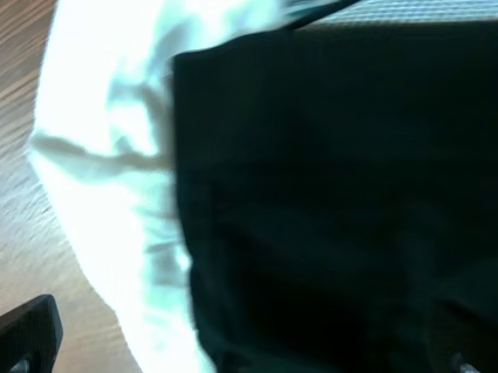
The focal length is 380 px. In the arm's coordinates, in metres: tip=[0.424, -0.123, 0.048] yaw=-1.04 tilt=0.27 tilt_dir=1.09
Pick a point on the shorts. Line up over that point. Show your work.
Shorts: at (383, 201)
Going straight down, the gripper lands at: (263, 266)
Offset right in the picture ≈ 0.036 m
Offset up in the picture ≈ 0.023 m
Picture right, in the arm's axes = (cos(yaw), sin(yaw)) = (cos(-1.04), sin(-1.04)) = (0.506, -0.862)
Picture up, in the arm's axes = (-sin(yaw), cos(yaw)) = (0.862, 0.506)
Move = offset right × picture right + offset up × picture up = 0.036 × (0.506, -0.862) + 0.023 × (0.862, 0.506) = (0.038, -0.019) m
New position = tip + move = (0.424, -0.123) + (0.038, -0.019) = (0.462, -0.142) m
Distance to move = √(0.038² + (-0.019)²) = 0.042 m
Already lined up (within 0.02 m)? 0.042 ≥ 0.02, so no
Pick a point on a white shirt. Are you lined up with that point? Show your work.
White shirt: at (114, 119)
Going straight down, the gripper lands at: (263, 266)
Offset right in the picture ≈ -0.055 m
Offset up in the picture ≈ 0.046 m
Picture right, in the arm's axes = (cos(yaw), sin(yaw)) = (cos(-1.04), sin(-1.04)) = (0.506, -0.862)
Picture up, in the arm's axes = (-sin(yaw), cos(yaw)) = (0.862, 0.506)
Move = offset right × picture right + offset up × picture up = -0.055 × (0.506, -0.862) + 0.046 × (0.862, 0.506) = (0.012, 0.071) m
New position = tip + move = (0.424, -0.123) + (0.012, 0.071) = (0.436, -0.052) m
Distance to move = √(0.012² + 0.071²) = 0.072 m
Lined up (within 0.02 m)? 0.072 ≥ 0.02, so no
